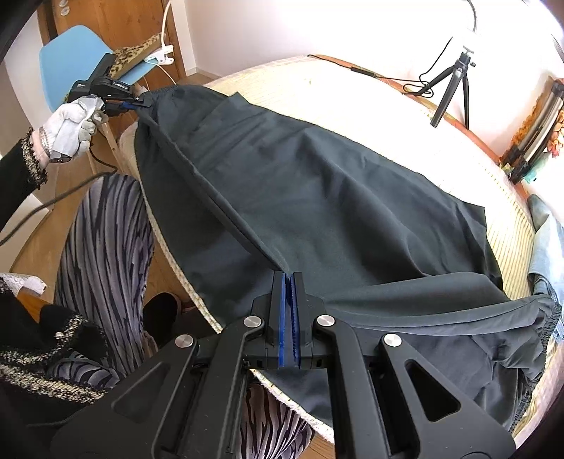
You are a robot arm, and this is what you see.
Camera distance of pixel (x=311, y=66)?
About 441 millimetres.

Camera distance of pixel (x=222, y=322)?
About 158 millimetres.

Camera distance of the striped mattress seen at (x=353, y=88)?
About 370 millimetres.

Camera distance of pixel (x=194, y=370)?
About 56 millimetres.

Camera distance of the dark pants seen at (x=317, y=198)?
About 212 millimetres.

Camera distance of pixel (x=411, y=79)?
About 398 millimetres.

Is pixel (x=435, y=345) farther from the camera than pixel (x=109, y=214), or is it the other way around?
I think pixel (x=109, y=214).

